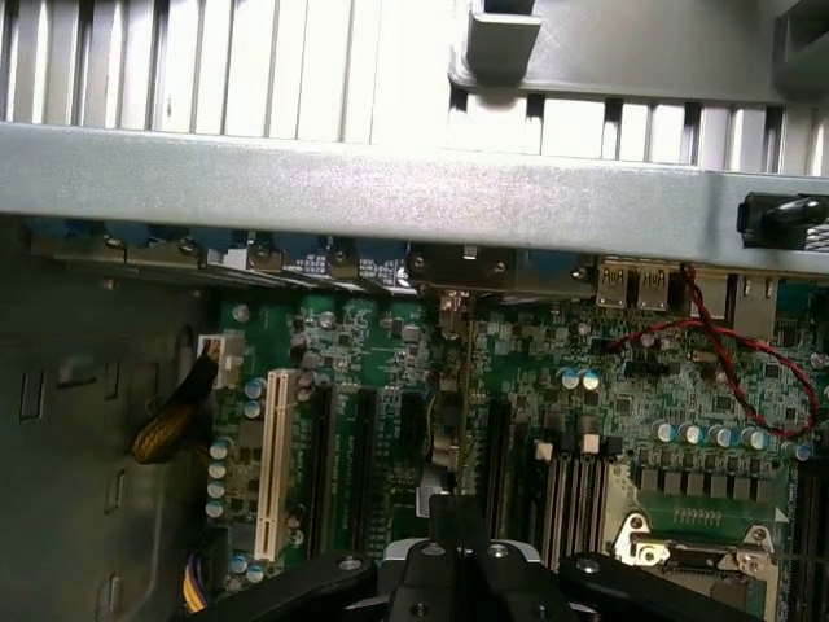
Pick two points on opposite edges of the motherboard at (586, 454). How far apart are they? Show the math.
Real span ≈ 27.6 cm
Edges: (214, 435), (800, 466)
Apparent span = √((800 − 214)² + (466 − 435)²) = 587 px
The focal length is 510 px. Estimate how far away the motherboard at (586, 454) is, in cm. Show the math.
Distance from the camera = focal length × real span ÷ apparent span = 510 × 27.6 ÷ 587 = 24.0 cm
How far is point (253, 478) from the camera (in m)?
0.245
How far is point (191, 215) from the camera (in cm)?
9.2
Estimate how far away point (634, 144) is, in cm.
25.7
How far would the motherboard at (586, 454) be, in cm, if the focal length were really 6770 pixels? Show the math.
Distance from the camera = focal length × real span ÷ apparent span = 6770 × 27.6 ÷ 587 = 318.3 cm
